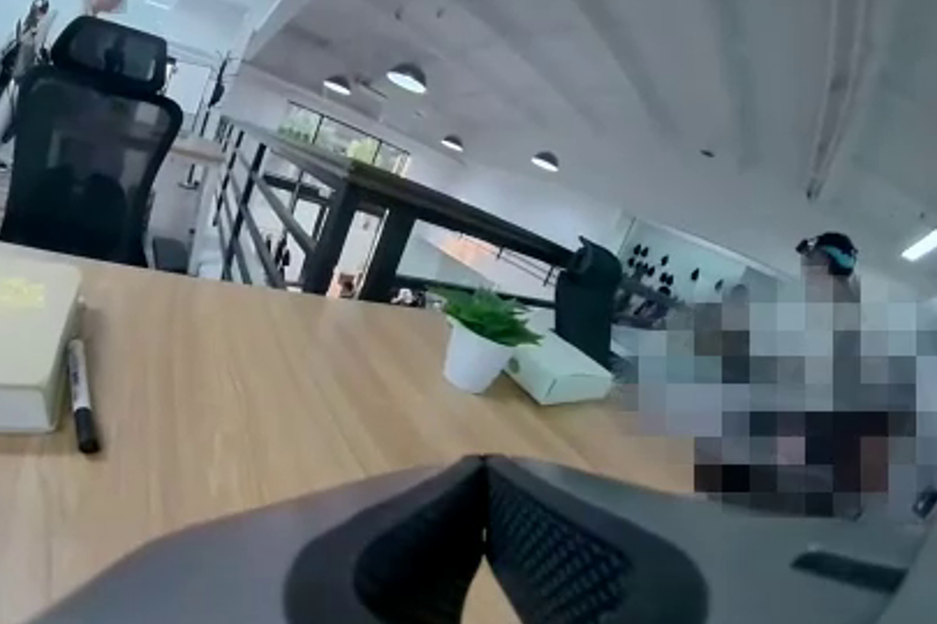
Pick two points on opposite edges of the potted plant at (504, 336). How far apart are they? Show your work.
Physical size ≈ 12.8 cm
Edges: (451, 342), (536, 333)
Size in the image = sqrt((536 - 451)^2 + (342 - 333)^2) = 85 px
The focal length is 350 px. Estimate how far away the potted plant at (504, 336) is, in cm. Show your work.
Depth = focal length * physical size / size in the image = 350 * 12.8 / 85 = 52.7 cm
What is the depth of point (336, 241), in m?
0.71
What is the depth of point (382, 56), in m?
5.63
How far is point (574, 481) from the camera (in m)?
0.09
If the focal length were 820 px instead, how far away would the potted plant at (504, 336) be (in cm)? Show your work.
Depth = focal length * physical size / size in the image = 820 * 12.8 / 85 = 123.5 cm
